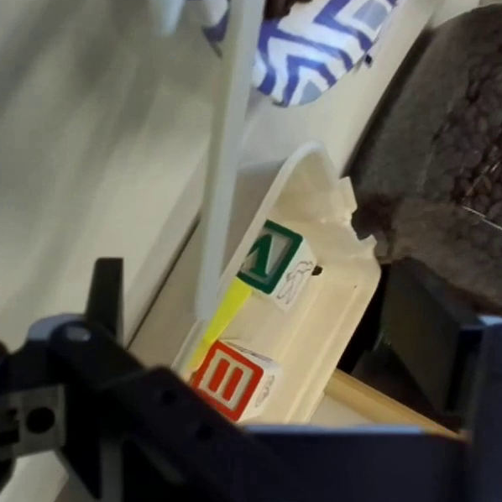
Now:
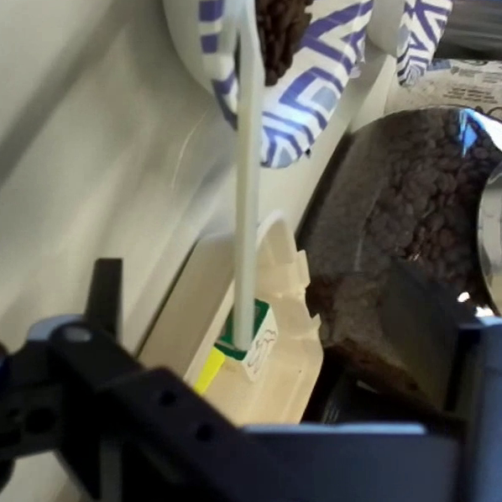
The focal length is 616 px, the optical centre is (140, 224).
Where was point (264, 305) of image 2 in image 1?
[296, 237]
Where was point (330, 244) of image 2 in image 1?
[390, 161]
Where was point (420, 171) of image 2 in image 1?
[501, 80]
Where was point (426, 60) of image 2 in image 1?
out of view
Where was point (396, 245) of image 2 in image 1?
[462, 165]
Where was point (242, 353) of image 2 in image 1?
[270, 286]
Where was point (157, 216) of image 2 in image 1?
[174, 152]
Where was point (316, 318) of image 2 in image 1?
[368, 239]
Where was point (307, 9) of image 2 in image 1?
out of view
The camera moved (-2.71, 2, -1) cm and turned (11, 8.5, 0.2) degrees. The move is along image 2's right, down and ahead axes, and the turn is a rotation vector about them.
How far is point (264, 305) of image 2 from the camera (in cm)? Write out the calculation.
Match in image 1: (296, 237)
Lens distortion: small
With the camera's turn undone = (296, 237) rotated by (-11, -8.5, -0.2) degrees = (204, 355)
Shift in x = 204 - 264 = -60 px
Pixels from centre = 204 - 140 = 64 px
Depth = (focal length * move right - pixels from centre * move ahead) / shift = (616 * (-2.71) - 64 * (-1)) / (-60) = (-1669.36 - (-64)) / (-60) = -1605.36 / (-60) = 26.8 cm
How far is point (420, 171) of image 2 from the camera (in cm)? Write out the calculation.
Match in image 1: (501, 80)
Lens distortion: small
With the camera's turn undone = (501, 80) rotated by (-11, -8.5, -0.2) degrees = (380, 206)
Shift in x = 380 - 420 = -40 px
Pixels from centre = 380 - 140 = 240 px
Depth = (focal length * move right - pixels from centre * move ahead) / shift = (616 * (-2.71) - 240 * (-1)) / (-40) = (-1669.36 - (-240)) / (-40) = -1429.36 / (-40) = 35.7 cm
